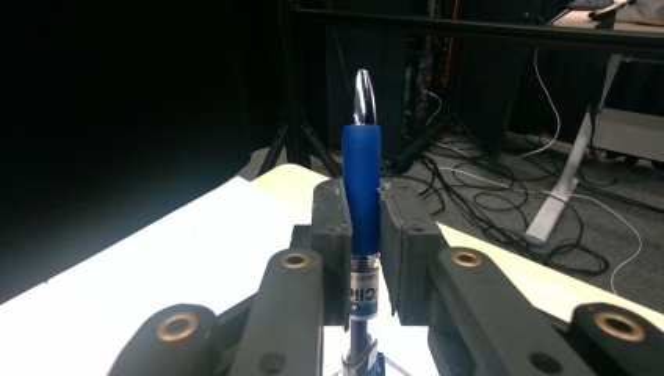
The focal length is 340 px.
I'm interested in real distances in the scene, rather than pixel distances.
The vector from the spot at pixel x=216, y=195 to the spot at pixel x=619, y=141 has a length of 146.4cm.
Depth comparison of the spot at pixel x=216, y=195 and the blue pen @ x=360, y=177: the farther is the spot at pixel x=216, y=195.
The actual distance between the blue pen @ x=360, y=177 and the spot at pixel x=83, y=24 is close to 69.4cm.
